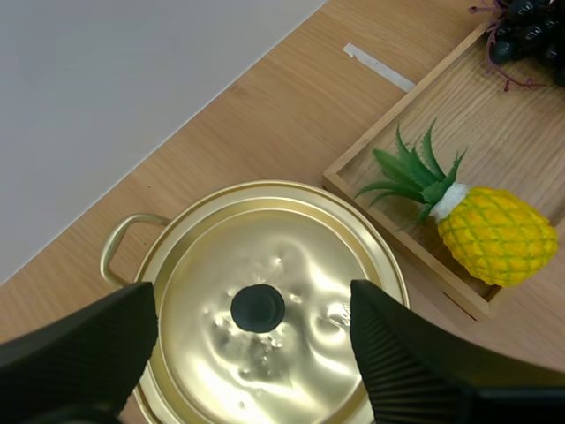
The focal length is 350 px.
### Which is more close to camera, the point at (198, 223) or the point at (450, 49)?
the point at (198, 223)

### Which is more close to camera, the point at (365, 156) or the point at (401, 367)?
the point at (401, 367)

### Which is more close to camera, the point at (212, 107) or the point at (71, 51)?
the point at (71, 51)

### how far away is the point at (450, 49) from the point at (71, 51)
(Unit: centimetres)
33 cm

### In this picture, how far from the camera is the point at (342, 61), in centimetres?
35 cm

